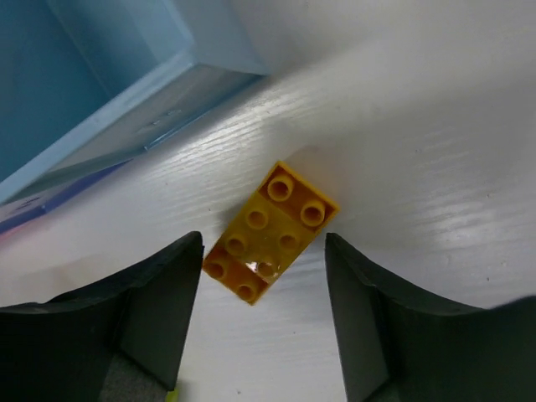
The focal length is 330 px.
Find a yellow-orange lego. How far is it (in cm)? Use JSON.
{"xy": [283, 215], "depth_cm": 13.2}
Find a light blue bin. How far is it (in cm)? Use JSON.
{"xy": [103, 77], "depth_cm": 14.6}
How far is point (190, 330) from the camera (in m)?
0.187
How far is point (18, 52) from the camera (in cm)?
11.6
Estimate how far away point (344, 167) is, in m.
0.141
